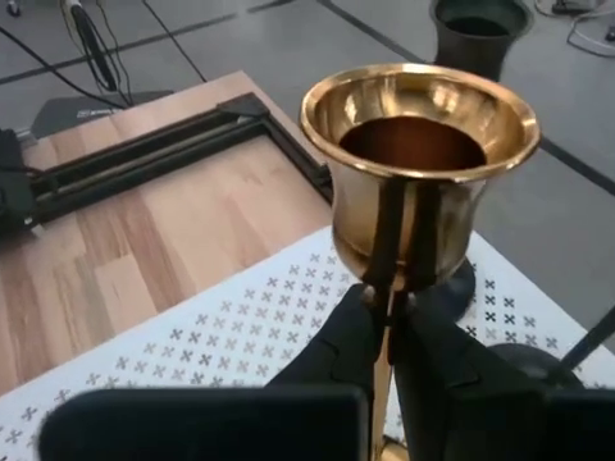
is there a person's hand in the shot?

no

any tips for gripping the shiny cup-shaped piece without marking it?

grip gently, use soft pads

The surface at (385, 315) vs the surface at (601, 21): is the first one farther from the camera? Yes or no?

no

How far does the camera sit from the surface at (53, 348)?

roughly 0.42 metres

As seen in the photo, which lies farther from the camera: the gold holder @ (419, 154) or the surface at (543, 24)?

the surface at (543, 24)

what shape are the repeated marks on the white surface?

small crosses, like an X

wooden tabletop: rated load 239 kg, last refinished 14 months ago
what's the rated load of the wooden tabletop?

239 kg

